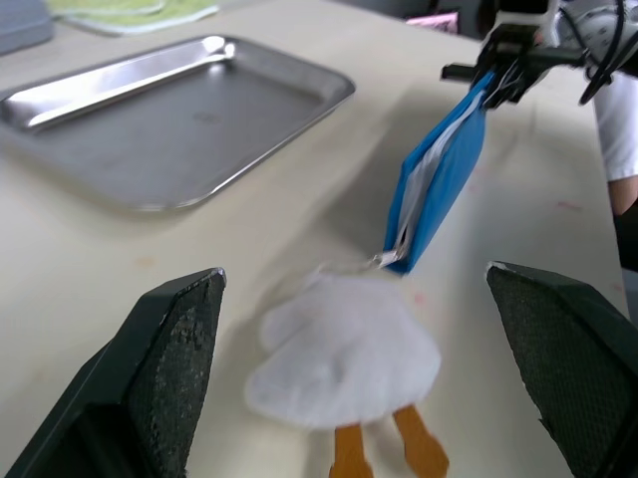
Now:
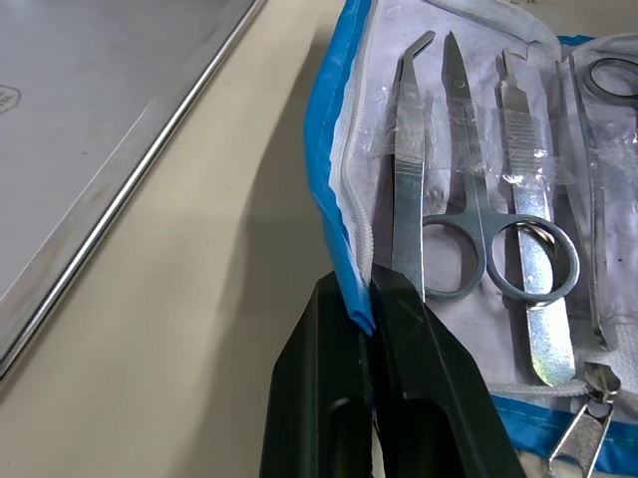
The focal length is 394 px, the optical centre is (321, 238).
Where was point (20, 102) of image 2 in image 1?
[215, 119]
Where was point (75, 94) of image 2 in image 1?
[240, 123]
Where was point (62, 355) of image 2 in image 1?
[226, 199]
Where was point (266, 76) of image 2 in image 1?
[324, 140]
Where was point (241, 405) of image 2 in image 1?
[285, 226]
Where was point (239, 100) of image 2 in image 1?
[310, 145]
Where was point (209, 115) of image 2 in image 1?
[296, 146]
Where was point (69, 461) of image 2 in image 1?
[226, 224]
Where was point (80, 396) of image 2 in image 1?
[231, 210]
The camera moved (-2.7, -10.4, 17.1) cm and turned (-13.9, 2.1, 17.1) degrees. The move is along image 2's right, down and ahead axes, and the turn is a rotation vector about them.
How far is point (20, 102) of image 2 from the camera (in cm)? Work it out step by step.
Match in image 1: (215, 119)
Lens distortion: small
With the camera's turn undone = (215, 119) rotated by (13.9, -2.1, -17.1) degrees = (139, 48)
Shift in x = 139 - 20 = 119 px
Pixels from centre = 139 - 321 = -182 px
Depth = (focal length · move right - pixels from centre · move ahead) / shift = (394 · (-2.7) - (-182) · 17.1) / 119 = (-1063.8 - (-3112.2)) / 119 = 2048.4 / 119 = 17.2 cm
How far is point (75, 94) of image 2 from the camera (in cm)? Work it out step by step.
Match in image 1: (240, 123)
Lens distortion: small
With the camera's turn undone = (240, 123) rotated by (13.9, -2.1, -17.1) degrees = (167, 45)
Shift in x = 167 - 75 = 92 px
Pixels from centre = 167 - 321 = -154 px
Depth = (focal length · move right - pixels from centre · move ahead) / shift = (394 · (-2.7) - (-154) · 17.1) / 92 = (-1063.8 - (-2633.4)) / 92 = 1569.6 / 92 = 17.1 cm
